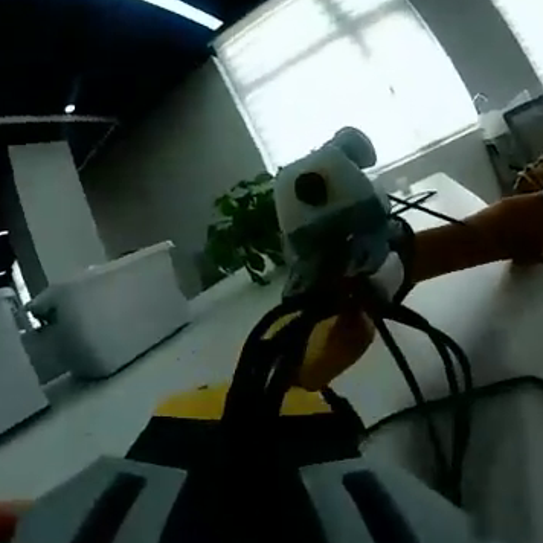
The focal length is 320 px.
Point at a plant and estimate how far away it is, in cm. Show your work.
Location: (244, 237)
Opposite edges: (235, 184), (247, 272)
Span in the image = √((247 - 235)² + (272 - 184)²) = 89 px
Actual span ≈ 28.9 cm
Depth = focal length · actual span / span in the image = 320 · 28.9 / 89 = 103.9 cm
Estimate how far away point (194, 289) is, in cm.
345.2
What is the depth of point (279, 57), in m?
2.399
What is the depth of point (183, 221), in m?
3.331
